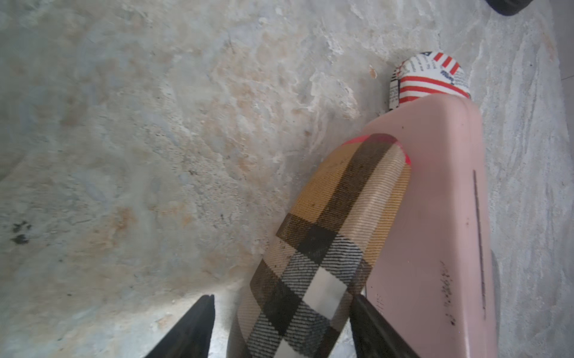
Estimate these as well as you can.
Test item: indicate whether the plaid case seen at (325, 247) is located left or right of the gripper.
right
Find the gripper displacement, left-right and up-down in the camera view, that aligns it with the pink case seen at (440, 216).
8.7 centimeters right / 2.6 centimeters up
Robot self-check: advance 5 centimeters in gripper direction; still short of the pink case seen at (440, 216)? Answer yes or no.
no
up or down in the cam view to aim at the plaid case seen at (325, 247)
up
How much approach distance remains between the fingertips and the plaid case seen at (325, 247)?
0.8 centimeters
